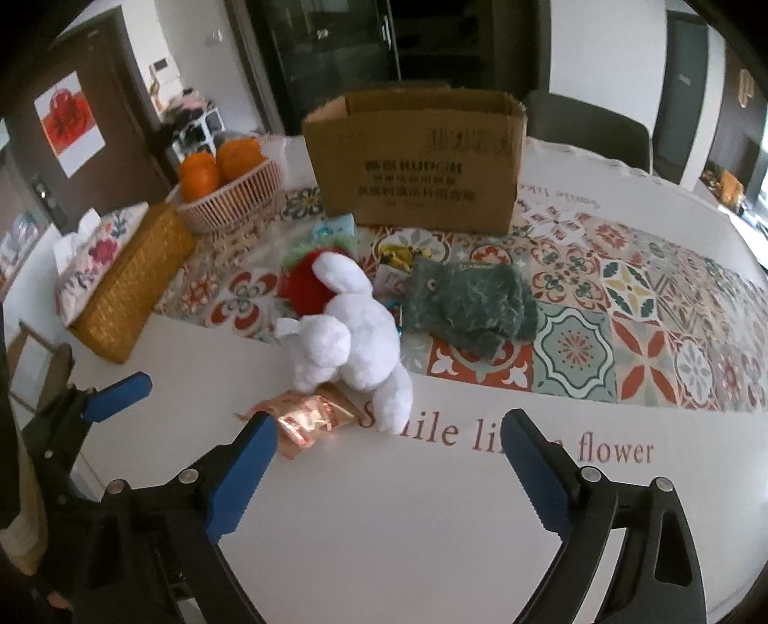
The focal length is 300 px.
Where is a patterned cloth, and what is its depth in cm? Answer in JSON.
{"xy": [598, 336], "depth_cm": 24.3}
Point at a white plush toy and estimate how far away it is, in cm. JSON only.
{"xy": [350, 343], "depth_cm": 20.7}
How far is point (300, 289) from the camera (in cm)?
25.2
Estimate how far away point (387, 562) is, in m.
0.169
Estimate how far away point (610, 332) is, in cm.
24.3
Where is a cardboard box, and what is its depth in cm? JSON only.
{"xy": [433, 159], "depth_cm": 26.1}
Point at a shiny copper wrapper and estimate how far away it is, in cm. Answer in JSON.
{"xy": [305, 416], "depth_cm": 20.4}
